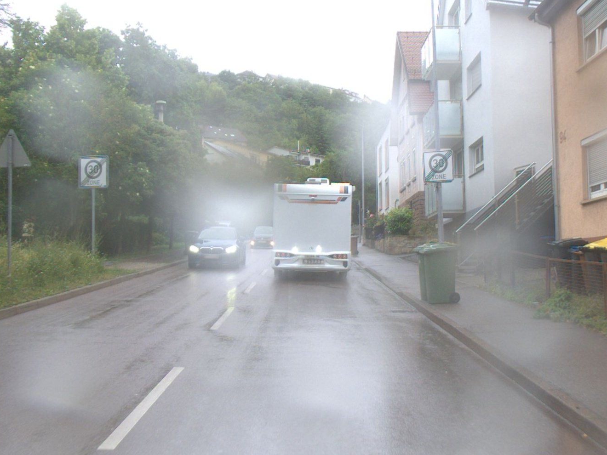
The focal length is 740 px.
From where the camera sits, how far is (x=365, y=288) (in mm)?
18358

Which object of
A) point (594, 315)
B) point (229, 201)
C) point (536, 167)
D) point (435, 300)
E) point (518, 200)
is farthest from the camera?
point (229, 201)

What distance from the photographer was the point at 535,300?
12863 mm

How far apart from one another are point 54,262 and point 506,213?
12.1 meters

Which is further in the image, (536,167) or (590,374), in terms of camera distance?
(536,167)

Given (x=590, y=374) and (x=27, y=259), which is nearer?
(x=590, y=374)

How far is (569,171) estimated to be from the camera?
56.3 ft

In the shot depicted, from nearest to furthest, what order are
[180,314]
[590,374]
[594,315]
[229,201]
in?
[590,374]
[594,315]
[180,314]
[229,201]

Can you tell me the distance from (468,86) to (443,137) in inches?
80.1

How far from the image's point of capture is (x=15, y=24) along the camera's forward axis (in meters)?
13.5

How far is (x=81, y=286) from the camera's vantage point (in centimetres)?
1686

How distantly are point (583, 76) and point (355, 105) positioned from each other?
21.7ft

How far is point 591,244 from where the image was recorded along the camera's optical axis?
13.9 metres

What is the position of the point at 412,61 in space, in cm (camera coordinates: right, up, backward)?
(616, 893, -4176)

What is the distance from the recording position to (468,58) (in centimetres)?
2734

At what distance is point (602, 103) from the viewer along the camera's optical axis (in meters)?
15.2

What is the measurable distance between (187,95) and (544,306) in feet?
180

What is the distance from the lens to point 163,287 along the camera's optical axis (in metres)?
18.5

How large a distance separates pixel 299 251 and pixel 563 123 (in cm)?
756

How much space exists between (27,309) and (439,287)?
292 inches

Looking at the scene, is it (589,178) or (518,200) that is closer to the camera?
(589,178)

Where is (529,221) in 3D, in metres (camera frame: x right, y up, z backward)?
(6.31, 0.17, -20.55)

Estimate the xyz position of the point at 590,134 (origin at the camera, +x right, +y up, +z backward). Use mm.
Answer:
(6239, 1917, -15957)
